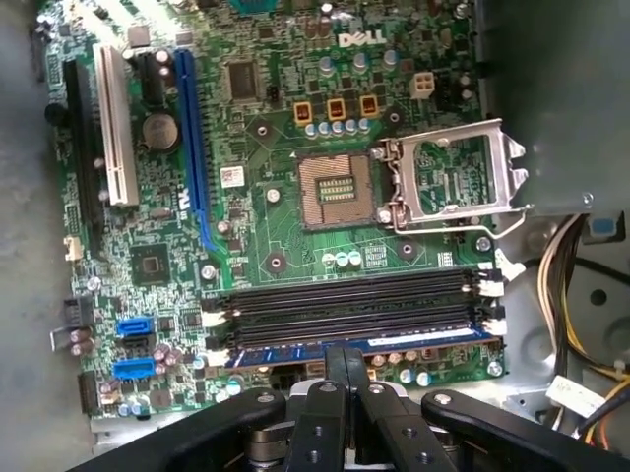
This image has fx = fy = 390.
Edge to edge, the empty processor socket near (335, 190) spans 3.9 cm.
The empty processor socket near (335, 190) sits 22.0 cm from the camera.
In camera coordinates, the ram near (423, 340) has a depth of 19.4 cm.
